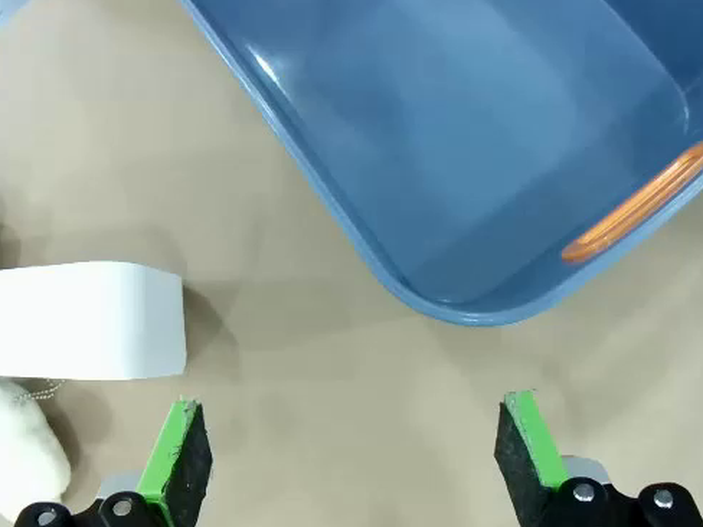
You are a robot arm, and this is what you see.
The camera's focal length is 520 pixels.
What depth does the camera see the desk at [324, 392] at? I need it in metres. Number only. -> 0.244
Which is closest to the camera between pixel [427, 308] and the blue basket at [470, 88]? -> pixel [427, 308]
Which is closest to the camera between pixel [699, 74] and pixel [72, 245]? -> pixel [699, 74]
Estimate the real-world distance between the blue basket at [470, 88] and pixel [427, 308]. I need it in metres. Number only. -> 0.150
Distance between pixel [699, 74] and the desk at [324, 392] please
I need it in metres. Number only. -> 0.253
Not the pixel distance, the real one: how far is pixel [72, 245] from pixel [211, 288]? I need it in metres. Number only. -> 0.092
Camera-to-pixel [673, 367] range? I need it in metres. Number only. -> 0.227
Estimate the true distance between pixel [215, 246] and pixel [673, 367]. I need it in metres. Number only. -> 0.242
